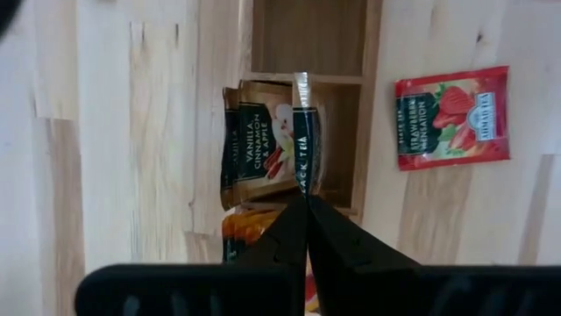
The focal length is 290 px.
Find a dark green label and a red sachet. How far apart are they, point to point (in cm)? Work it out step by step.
Dark green label: pixel (417, 106), depth ≈ 19.9 cm
Red sachet: pixel (450, 105), depth ≈ 19.6 cm
Offset across the image ≈ 2.2 cm
Depth offset = 19.9 - 19.6 = 0.3 cm
Total distance = sqrt(offset across the image^2 + depth offset^2) = sqrt(2.2^2 + 0.3^2) = 2.2 cm
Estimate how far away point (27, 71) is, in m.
0.226
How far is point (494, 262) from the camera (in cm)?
21.5
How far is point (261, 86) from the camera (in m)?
0.158
